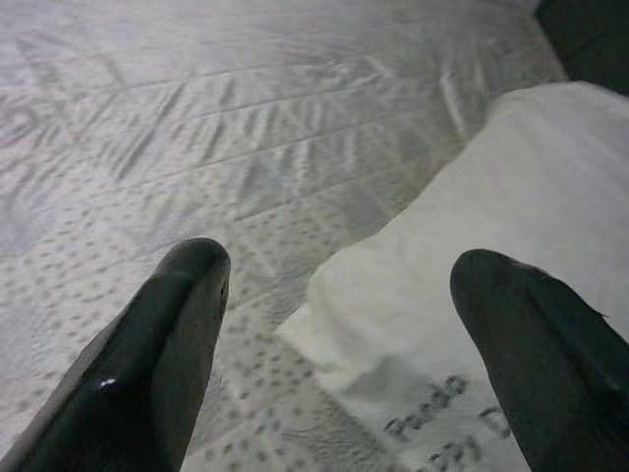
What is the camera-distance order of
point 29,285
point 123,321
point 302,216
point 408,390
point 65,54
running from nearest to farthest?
point 123,321 < point 408,390 < point 29,285 < point 302,216 < point 65,54

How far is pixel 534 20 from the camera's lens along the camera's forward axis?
1147 mm

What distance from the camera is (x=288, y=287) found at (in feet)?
1.461

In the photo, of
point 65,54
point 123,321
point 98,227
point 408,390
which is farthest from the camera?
point 65,54

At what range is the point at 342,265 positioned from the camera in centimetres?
39.1

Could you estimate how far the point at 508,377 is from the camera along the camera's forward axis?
8.2cm

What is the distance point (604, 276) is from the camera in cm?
34.0

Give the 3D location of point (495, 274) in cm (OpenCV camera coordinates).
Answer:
(3.9, 0.9, 9.0)

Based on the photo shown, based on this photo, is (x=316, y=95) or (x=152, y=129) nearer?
(x=152, y=129)

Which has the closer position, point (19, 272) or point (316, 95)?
point (19, 272)

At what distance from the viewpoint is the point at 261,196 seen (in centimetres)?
52.0

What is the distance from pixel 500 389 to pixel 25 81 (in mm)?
705

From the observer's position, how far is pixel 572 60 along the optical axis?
96.1 cm

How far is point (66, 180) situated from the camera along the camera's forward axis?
470mm

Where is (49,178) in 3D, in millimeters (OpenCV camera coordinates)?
(-318, -67, 467)

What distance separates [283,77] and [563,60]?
0.741 meters

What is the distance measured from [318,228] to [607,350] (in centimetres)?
45.0

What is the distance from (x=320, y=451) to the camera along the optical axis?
35.1 centimetres

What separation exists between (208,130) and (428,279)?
15.33 inches

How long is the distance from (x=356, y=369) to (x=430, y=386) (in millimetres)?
64

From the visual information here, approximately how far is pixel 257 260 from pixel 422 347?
21.2cm

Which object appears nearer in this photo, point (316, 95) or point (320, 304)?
point (320, 304)

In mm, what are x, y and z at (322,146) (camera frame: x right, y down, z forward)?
(4, -137, 613)
